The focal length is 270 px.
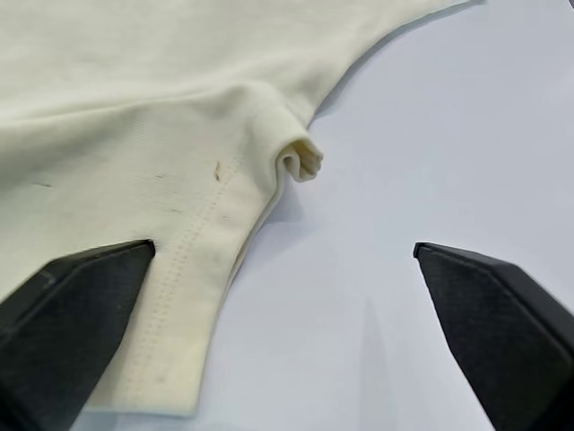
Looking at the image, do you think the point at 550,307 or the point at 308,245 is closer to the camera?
the point at 550,307

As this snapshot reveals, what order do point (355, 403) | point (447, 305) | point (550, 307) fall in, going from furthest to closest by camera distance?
point (355, 403) → point (447, 305) → point (550, 307)

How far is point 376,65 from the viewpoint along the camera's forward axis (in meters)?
0.169

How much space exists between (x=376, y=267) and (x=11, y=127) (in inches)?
6.04

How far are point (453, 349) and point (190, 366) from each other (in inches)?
3.24

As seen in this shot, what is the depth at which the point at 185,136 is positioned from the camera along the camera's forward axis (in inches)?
4.45

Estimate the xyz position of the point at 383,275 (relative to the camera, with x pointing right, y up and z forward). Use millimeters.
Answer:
(46, -21, 130)

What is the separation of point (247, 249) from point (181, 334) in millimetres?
38

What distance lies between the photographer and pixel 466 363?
72 mm

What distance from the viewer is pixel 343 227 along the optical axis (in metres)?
0.130

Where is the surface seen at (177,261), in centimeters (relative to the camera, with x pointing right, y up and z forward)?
(-4.0, -1.1, 9.8)

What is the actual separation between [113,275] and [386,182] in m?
0.130

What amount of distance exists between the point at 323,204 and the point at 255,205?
3.5 cm

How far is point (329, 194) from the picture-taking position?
0.132m

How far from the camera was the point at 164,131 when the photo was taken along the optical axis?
11.2cm

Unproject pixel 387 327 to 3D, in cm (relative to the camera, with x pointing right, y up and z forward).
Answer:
(4.6, -4.4, 12.3)

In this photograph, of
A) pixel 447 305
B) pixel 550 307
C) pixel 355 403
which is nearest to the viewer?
pixel 550 307

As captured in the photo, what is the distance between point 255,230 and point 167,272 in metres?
0.036

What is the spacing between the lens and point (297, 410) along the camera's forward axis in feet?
0.335

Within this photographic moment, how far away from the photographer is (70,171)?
101 millimetres

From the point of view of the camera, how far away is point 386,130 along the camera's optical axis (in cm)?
15.8

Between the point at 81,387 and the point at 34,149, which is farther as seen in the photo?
the point at 34,149
